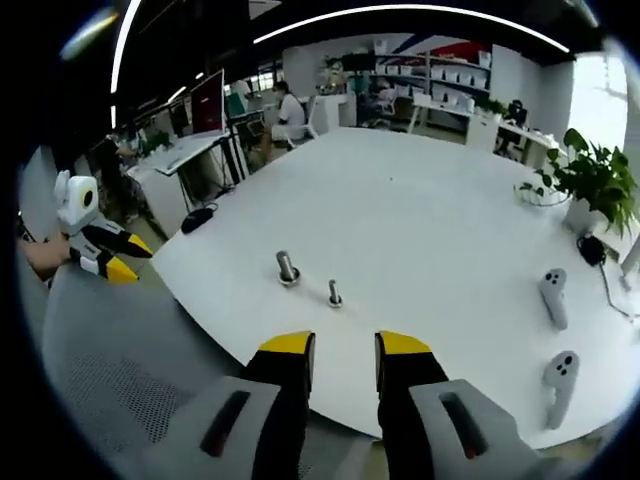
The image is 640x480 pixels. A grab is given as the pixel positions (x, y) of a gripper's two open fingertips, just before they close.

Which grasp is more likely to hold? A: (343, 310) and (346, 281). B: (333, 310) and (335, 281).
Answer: B

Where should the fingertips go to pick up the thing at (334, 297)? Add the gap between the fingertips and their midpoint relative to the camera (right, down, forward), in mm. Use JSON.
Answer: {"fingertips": [[324, 297], [345, 294]], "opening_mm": 32, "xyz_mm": [-1, 85, 318]}

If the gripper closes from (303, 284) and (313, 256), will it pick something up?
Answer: No

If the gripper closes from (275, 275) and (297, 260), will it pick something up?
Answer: Yes

